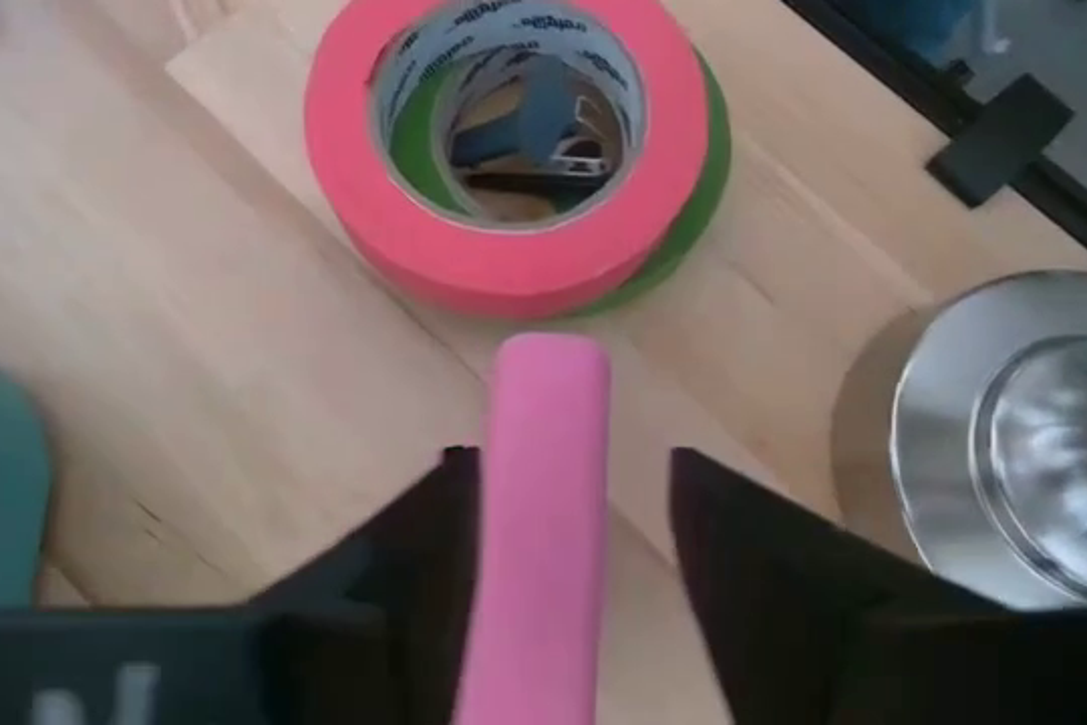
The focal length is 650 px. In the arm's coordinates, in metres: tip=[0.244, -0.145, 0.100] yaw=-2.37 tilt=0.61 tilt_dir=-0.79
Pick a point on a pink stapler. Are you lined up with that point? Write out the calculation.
Pink stapler: at (536, 502)
Where the gripper would land if lowered vertically: (569, 495)
Offset right in the picture: about -0.007 m
Offset up in the picture: about -0.002 m
Picture right, in the arm's axes = (cos(yaw), sin(yaw)) = (cos(-2.37), sin(-2.37)) = (-0.717, -0.697)
Picture up, in the arm's axes = (-sin(yaw), cos(yaw)) = (0.697, -0.717)
Move = offset right * picture right + offset up * picture up = -0.007 * (-0.717, -0.697) + (-0.002) * (0.697, -0.717) = (0.004, 0.006) m
New position = tip + move = (0.244, -0.145) + (0.004, 0.006) = (0.248, -0.139) m
Length of the move = sqrt(0.004^2 + 0.006^2) = 0.007 m
Lined up (within 0.02 m)? 0.007 < 0.02, so yes
